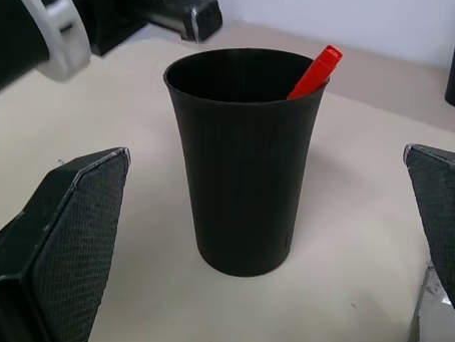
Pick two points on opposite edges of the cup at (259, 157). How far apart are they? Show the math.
True span ~ 12.6 cm
Edges: (238, 49), (281, 263)
Apparent span = sqrt((281 - 238)**2 + (263 - 49)**2) = 218 px
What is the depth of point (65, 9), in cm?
11.1
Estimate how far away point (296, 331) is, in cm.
19.7
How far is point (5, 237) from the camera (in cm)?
6.1
